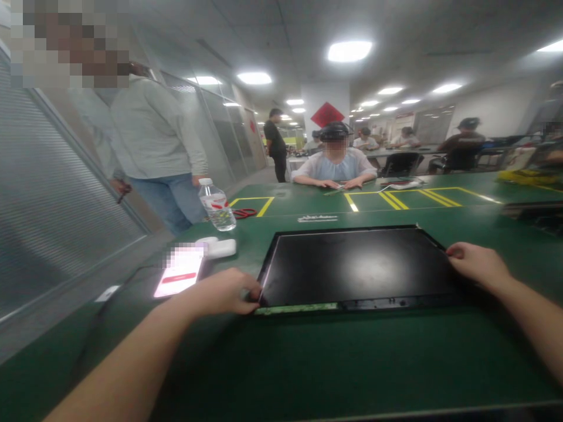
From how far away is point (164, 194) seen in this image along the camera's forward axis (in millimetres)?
1292

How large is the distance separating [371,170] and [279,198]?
644mm

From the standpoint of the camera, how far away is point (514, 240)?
446 mm

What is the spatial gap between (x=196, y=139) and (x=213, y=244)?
935mm

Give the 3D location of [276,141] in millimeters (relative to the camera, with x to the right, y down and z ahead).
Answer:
(-60, -1354, 2786)

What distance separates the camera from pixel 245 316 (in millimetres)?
324

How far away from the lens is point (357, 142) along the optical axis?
3.554 meters

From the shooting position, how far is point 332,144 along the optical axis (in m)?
1.120

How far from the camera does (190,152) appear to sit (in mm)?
1141

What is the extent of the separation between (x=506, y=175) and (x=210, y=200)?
58.62 inches

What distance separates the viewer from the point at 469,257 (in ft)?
0.908

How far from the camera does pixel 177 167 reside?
1.138 m

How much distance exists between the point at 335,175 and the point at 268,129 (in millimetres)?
1876

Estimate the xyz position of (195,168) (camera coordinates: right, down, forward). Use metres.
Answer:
(-0.451, -0.309, 1.141)

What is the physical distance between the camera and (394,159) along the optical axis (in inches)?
80.07

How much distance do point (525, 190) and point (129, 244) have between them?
2.994m

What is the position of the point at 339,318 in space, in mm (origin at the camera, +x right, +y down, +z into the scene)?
(93, 231, 283)
